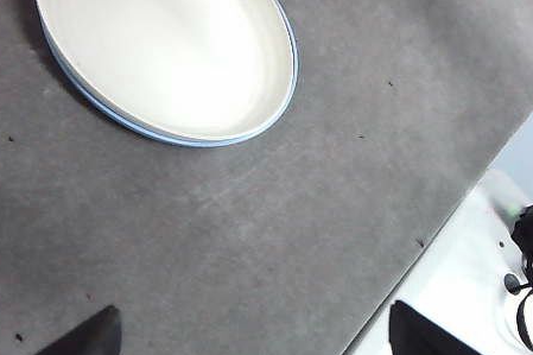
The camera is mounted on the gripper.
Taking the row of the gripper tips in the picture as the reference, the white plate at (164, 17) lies above it.
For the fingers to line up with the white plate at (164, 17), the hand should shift 0.075 m left.
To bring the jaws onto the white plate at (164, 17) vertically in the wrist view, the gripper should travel 0.049 m up.
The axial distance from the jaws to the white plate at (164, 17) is 0.348 m.
